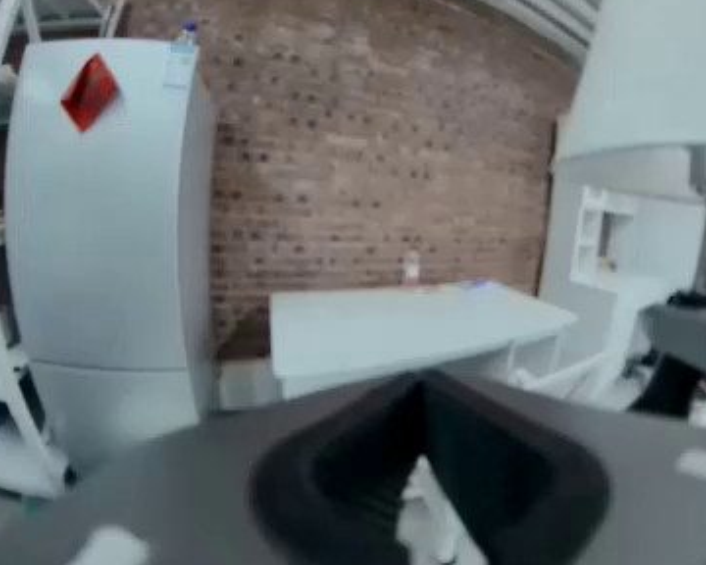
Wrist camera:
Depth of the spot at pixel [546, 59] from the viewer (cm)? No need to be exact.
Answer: about 142 cm
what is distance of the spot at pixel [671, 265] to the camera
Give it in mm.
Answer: about 1537 mm
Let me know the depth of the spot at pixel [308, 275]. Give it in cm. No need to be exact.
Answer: about 144 cm
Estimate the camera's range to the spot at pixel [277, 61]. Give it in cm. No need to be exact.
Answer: about 110 cm
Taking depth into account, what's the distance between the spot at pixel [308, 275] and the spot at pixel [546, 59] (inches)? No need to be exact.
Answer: about 85 in
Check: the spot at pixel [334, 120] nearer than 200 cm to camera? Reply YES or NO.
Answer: YES
